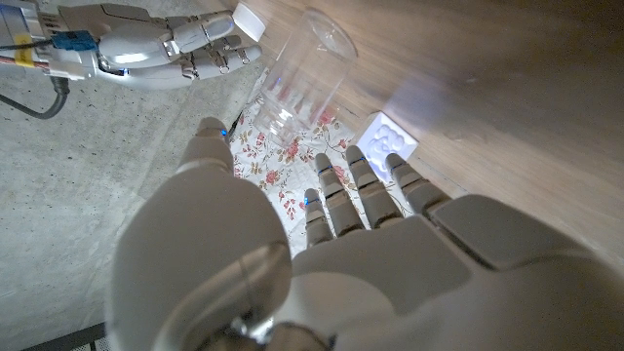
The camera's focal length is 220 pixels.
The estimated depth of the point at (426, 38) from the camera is 0.087 m.
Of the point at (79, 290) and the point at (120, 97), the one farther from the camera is the point at (79, 290).
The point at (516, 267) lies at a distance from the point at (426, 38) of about 0.080 m.
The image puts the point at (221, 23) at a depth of 0.242 m.
